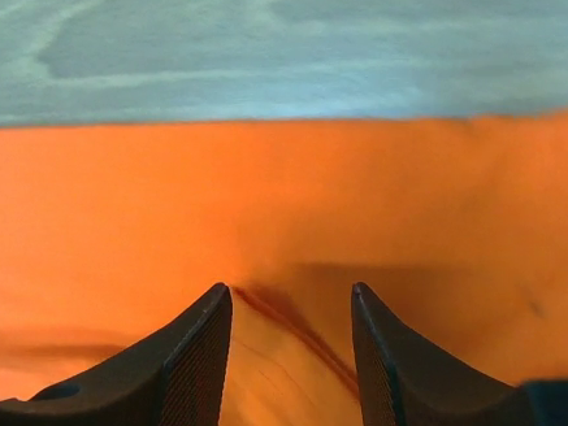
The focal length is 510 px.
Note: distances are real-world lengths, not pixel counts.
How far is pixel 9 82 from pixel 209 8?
4.14 inches

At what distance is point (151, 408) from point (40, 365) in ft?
0.64

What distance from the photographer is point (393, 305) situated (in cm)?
16.1

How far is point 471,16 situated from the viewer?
0.462 feet

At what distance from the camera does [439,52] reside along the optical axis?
0.15 meters

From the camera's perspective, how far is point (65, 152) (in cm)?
21.2

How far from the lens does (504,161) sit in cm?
14.0

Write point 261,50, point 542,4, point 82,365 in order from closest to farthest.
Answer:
point 542,4 < point 261,50 < point 82,365

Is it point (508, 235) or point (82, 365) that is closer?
point (508, 235)

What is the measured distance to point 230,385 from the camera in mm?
190

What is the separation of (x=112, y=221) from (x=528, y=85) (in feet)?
0.52

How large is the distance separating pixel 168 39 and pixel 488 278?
0.445 feet

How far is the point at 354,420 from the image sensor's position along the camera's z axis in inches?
6.75

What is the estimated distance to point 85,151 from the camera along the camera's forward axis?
207 mm

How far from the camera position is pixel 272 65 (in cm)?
17.0

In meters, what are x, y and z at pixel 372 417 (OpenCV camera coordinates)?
(0.018, 0.042, 0.102)

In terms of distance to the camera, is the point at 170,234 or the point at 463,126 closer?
the point at 463,126

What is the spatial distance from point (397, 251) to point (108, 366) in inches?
3.77

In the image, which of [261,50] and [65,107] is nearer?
[261,50]

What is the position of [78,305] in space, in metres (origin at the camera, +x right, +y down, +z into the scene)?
(-0.088, 0.040, 0.223)

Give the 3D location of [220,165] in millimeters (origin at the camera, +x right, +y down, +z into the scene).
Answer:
(-22, -17, 182)

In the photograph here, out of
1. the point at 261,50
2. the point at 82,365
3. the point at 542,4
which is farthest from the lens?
the point at 82,365

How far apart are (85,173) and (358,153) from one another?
114 millimetres
